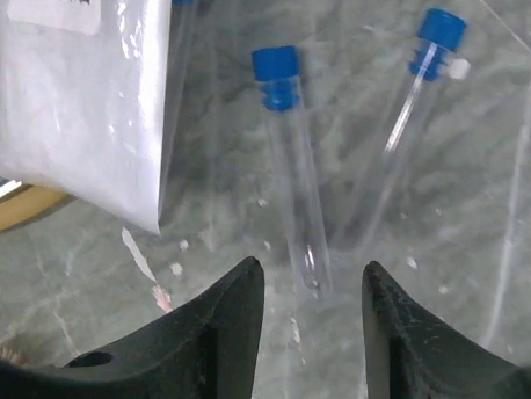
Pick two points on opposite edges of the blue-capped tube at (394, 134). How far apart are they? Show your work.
Actual size ≈ 8.3 cm
Opposite edges: (338, 253), (452, 16)
Apparent size = √((452 - 338)² + (253 - 16)²) = 263 px
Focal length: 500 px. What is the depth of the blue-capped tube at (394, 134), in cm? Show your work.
Distance from the camera = focal length · actual size / apparent size = 500 · 8.3 / 263 = 15.8 cm
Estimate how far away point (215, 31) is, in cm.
14.3
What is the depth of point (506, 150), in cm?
17.3
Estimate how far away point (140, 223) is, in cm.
12.0
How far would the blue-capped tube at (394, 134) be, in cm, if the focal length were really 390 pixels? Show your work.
Distance from the camera = focal length · actual size / apparent size = 390 · 8.3 / 263 = 12.3 cm
